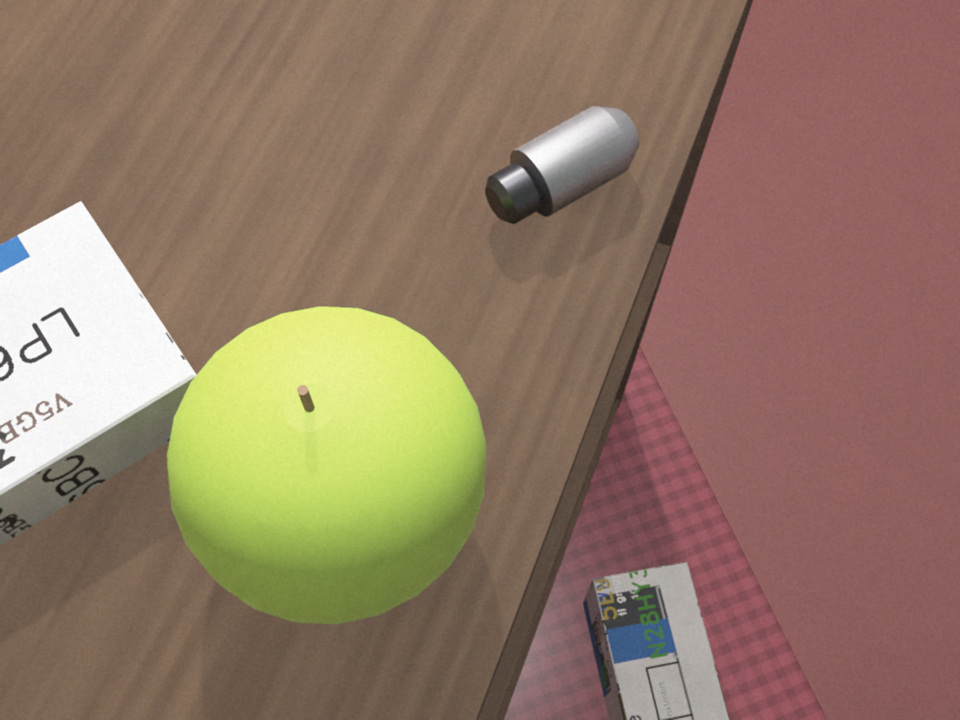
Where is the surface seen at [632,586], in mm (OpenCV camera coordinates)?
(103, 153, 700)

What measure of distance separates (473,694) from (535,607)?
9.72 inches

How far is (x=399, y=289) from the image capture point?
332 mm

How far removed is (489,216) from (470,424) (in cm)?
11.0

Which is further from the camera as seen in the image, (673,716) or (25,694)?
(673,716)

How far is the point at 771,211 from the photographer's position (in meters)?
1.703

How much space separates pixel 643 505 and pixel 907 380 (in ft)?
3.066

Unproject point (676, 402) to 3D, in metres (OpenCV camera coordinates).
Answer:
(0.296, 0.064, 1.558)

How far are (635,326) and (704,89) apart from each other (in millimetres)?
236

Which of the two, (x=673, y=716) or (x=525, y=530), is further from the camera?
(x=673, y=716)

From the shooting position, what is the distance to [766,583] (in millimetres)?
1442

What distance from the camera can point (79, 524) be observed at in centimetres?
29.9

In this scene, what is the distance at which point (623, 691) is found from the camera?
67.1 centimetres

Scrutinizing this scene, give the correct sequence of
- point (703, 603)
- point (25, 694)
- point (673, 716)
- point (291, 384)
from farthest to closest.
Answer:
point (703, 603) > point (673, 716) > point (25, 694) > point (291, 384)

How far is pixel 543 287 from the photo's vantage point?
0.333 metres

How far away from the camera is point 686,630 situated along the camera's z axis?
68.7 cm

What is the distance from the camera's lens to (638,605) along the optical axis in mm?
694
